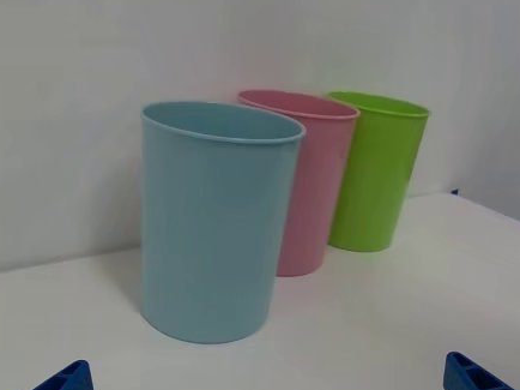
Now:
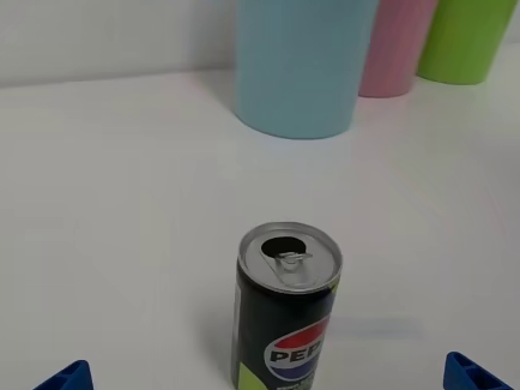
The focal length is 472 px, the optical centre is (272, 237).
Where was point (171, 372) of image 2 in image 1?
out of view
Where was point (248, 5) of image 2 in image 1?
[154, 215]
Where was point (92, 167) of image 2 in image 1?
out of view
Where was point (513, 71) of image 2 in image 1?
[412, 230]
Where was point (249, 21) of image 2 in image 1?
[155, 230]
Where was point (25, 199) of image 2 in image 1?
out of view
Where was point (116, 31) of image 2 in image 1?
[5, 224]
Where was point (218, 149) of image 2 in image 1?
[123, 367]
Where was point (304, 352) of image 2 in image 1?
out of view
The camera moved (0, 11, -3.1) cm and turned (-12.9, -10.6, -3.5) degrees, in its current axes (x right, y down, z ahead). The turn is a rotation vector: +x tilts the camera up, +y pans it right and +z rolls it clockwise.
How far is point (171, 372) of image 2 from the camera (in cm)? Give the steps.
Match in image 1: out of view, so can't triangulate
Depth by eye ≈ 29.6 cm
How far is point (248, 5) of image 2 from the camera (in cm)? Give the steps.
Match in image 1: (154, 215)
Lens distortion: small
Without the rotation = (154, 215) rotated by (12.9, 10.6, 3.5) degrees = (246, 103)
Shift in y = 103 − 5 = 98 px
Pixels from centre = 103 − 237 = -134 px
Depth = (focal length × move down − pixels from centre × move ahead) / shift = (472 × 11 − (-134) × (-3.1)) / 98 = (5192 − 415.4) / 98 = 4776.6 / 98 = 48.7 cm
